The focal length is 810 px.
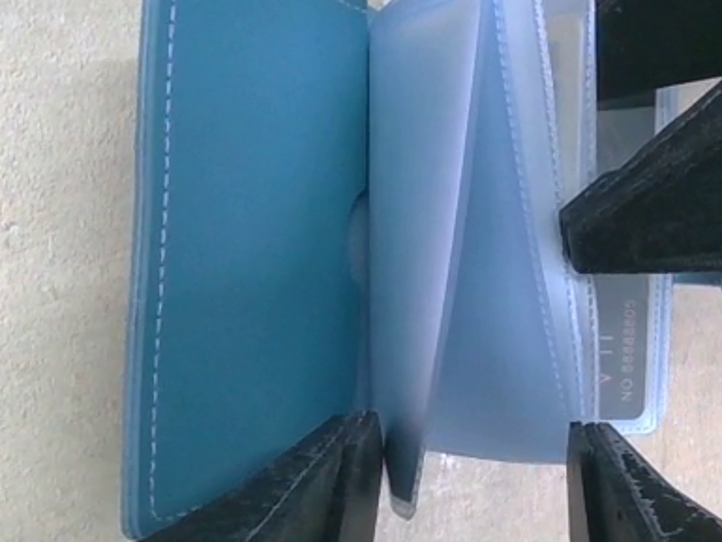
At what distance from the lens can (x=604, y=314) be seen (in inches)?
7.55

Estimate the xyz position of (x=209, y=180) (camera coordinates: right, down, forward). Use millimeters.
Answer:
(-23, -14, 137)

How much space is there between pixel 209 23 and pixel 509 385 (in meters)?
0.080

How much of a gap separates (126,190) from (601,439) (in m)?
0.111

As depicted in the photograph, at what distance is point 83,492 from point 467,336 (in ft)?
0.290

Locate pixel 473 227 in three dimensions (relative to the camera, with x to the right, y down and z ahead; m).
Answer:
(0.021, -0.008, 0.145)

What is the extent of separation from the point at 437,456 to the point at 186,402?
9.1 cm

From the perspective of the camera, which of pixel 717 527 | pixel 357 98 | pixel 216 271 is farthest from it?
pixel 357 98

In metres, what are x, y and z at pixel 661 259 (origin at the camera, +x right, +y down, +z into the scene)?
(0.054, -0.002, 0.140)

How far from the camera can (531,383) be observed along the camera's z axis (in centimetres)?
14.6

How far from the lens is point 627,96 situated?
0.589ft

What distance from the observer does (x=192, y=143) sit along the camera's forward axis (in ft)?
0.443

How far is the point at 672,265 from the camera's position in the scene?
0.141 m

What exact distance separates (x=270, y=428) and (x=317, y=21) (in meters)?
0.074

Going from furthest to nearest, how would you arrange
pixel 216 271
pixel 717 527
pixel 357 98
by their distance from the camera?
pixel 357 98 > pixel 216 271 > pixel 717 527

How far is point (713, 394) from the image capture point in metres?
0.241

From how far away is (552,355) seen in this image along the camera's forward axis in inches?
5.65

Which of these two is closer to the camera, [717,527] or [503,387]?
[717,527]

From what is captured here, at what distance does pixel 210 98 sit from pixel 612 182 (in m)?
0.067

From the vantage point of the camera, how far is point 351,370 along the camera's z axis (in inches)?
6.12

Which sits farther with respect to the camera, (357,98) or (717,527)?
(357,98)

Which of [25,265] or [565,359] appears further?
[25,265]

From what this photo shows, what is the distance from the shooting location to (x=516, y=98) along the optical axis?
13.9 centimetres
